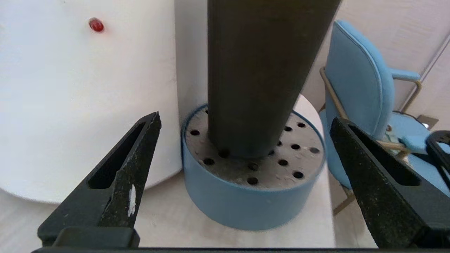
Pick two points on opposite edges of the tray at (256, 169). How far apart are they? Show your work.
Actual size ≈ 10.3 cm
Edges: (182, 164), (320, 174)
Size in pixels = √((320 − 182)² + (174 − 164)²) = 138 px
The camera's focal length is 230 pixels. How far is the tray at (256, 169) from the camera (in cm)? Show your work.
Distance from the camera = focal length × actual size ÷ size in pixels = 230 × 10.3 ÷ 138 = 17.2 cm
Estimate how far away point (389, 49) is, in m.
1.024
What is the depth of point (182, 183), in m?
0.205
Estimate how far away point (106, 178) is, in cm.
8.8
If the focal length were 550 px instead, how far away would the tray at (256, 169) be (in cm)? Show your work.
Distance from the camera = focal length × actual size ÷ size in pixels = 550 × 10.3 ÷ 138 = 41.1 cm
